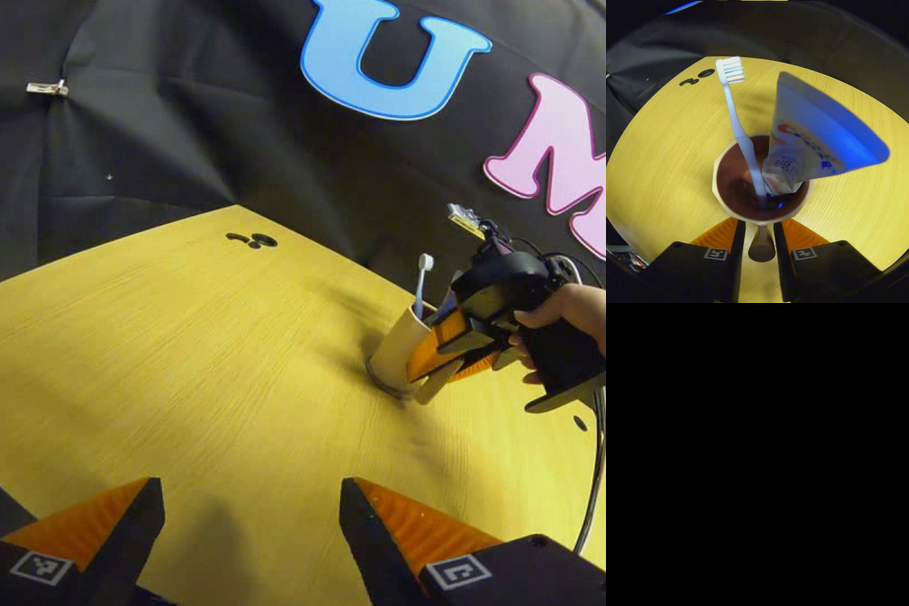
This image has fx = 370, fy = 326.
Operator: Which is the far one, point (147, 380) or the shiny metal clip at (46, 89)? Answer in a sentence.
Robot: The shiny metal clip at (46, 89) is further away.
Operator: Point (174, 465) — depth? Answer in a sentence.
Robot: It's roughly 222 mm from the lens.
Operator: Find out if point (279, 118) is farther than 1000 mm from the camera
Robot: no
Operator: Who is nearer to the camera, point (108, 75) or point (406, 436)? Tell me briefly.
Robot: Going with point (406, 436).
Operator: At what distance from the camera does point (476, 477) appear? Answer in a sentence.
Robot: That's 341 mm.
